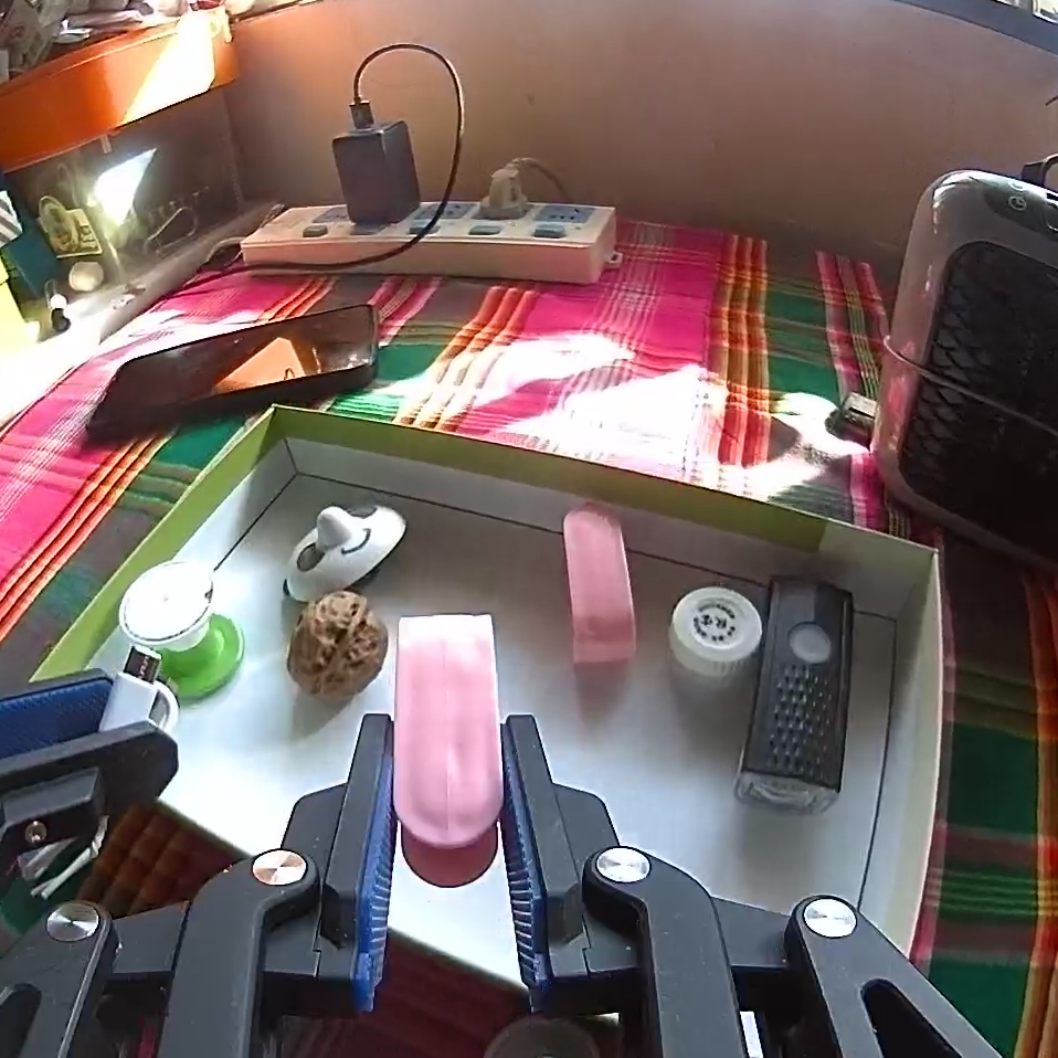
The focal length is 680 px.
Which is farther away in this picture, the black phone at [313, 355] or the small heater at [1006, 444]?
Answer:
The black phone
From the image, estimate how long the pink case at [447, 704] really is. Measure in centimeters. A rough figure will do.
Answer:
Approximately 5 centimeters
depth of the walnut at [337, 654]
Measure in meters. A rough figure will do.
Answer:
Approximately 0.19 meters
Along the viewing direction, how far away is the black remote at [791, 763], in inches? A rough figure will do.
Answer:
Approximately 6 inches
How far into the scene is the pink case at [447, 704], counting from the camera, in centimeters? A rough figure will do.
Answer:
Approximately 11 centimeters
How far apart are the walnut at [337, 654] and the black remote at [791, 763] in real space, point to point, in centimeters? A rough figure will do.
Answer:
Approximately 12 centimeters
